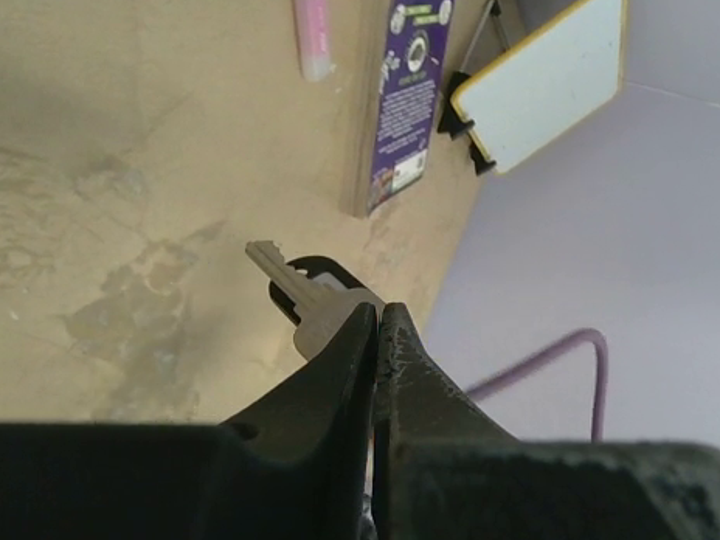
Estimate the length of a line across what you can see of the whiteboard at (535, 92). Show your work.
Physical span ≈ 21.0 cm
Endpoints: (472, 137), (624, 29)
Span in pixels = sqrt((624 - 472)^2 + (137 - 29)^2) = 186 px
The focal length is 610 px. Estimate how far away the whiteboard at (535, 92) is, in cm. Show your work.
Distance from the camera = focal length * physical span / span in pixels = 610 * 21.0 / 186 = 68.9 cm
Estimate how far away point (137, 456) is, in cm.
3.2
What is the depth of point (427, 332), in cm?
92.6
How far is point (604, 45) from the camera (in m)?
0.69
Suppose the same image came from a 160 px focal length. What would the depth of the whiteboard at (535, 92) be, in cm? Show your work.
Distance from the camera = focal length * physical span / span in pixels = 160 * 21.0 / 186 = 18.1 cm
